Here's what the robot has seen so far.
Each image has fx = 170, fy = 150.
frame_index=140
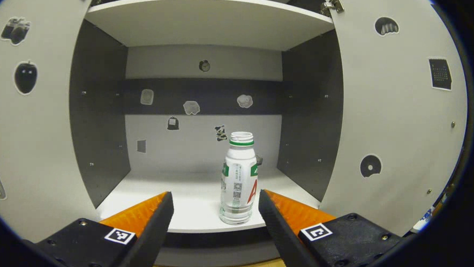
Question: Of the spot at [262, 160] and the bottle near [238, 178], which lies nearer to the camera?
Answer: The bottle near [238, 178] is closer.

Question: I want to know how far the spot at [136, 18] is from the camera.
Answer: It's 0.215 meters away.

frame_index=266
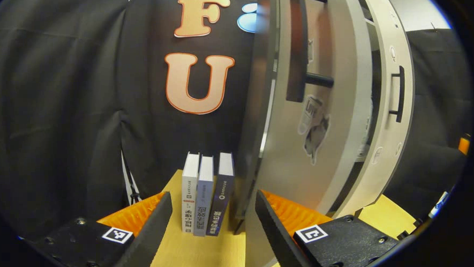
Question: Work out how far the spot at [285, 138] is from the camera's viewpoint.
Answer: Around 0.231 meters.

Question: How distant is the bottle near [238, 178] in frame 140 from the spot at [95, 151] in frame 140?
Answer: approx 0.291 meters

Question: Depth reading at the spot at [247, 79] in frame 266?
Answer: That's 0.712 meters.

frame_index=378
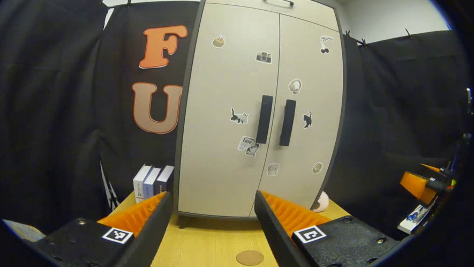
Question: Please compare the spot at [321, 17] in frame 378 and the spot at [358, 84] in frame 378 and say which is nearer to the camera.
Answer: The spot at [321, 17] in frame 378 is closer to the camera.

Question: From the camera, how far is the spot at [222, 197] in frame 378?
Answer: 0.517 meters from the camera.

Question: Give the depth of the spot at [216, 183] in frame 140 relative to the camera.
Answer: Maybe 0.461 meters.

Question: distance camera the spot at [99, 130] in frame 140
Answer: Approximately 0.284 meters.

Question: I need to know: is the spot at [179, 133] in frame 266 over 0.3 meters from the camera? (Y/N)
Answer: Y

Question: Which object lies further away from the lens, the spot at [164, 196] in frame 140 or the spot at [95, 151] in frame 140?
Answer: Probably the spot at [95, 151] in frame 140.

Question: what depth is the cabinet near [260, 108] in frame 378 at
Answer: That's 0.476 meters.

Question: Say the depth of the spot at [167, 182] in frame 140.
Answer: The camera is 0.434 meters from the spot at [167, 182] in frame 140.

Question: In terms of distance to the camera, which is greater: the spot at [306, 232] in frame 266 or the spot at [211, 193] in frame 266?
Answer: the spot at [211, 193] in frame 266

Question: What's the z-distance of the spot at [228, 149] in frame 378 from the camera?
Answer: Its depth is about 0.487 meters.

